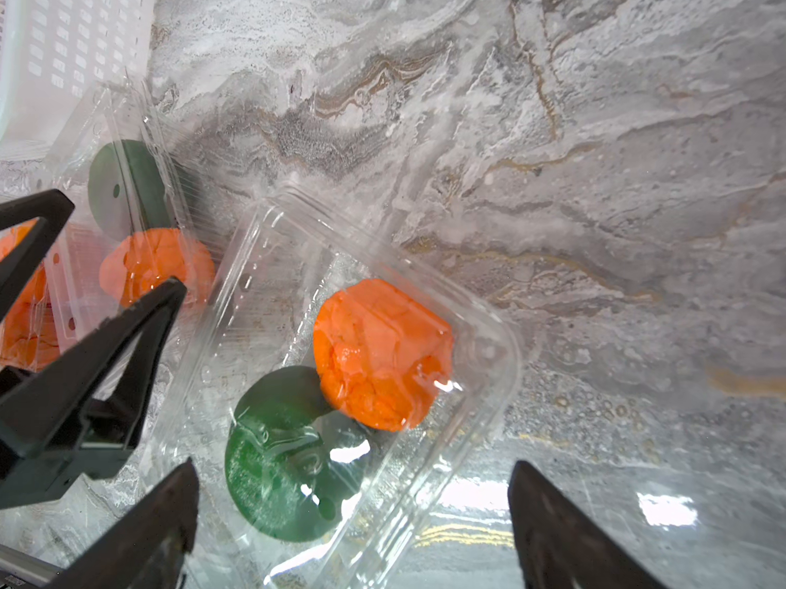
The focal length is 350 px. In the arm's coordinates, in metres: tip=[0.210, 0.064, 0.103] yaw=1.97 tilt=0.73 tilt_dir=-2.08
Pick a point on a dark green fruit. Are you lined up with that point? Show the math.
Dark green fruit: at (286, 453)
Going straight down, the gripper lands at: (407, 434)
Error right in the picture ≈ -0.048 m
Error up in the picture ≈ -0.010 m
Picture right, in the arm's axes = (cos(yaw), sin(yaw)) = (cos(1.97), sin(1.97)) = (-0.389, 0.921)
Picture up, in the arm's axes = (-sin(yaw), cos(yaw)) = (-0.921, -0.389)
Move = error right · picture right + error up · picture up = -0.048 · (-0.389, 0.921) + (-0.010) · (-0.921, -0.389) = (0.028, -0.040) m
Goal = tip + move = (0.210, 0.064) + (0.028, -0.040) = (0.238, 0.024) m
Length of the move = √(0.028² + (-0.040)²) = 0.049 m
Lined up (within 0.02 m)? 0.049 ≥ 0.02, so no
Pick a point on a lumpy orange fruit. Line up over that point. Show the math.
Lumpy orange fruit: at (384, 352)
Going straight down, the gripper lands at: (407, 434)
Error right in the picture ≈ -0.008 m
Error up in the picture ≈ 0.029 m
Picture right, in the arm's axes = (cos(yaw), sin(yaw)) = (cos(1.97), sin(1.97)) = (-0.389, 0.921)
Picture up, in the arm's axes = (-sin(yaw), cos(yaw)) = (-0.921, -0.389)
Move = error right · picture right + error up · picture up = -0.008 · (-0.389, 0.921) + 0.029 · (-0.921, -0.389) = (-0.024, -0.019) m
Goal = tip + move = (0.210, 0.064) + (-0.024, -0.019) = (0.186, 0.045) m
Length of the move = √((-0.024)² + (-0.019)²) = 0.031 m
Lined up before moving (within 0.02 m)? 0.031 ≥ 0.02, so no
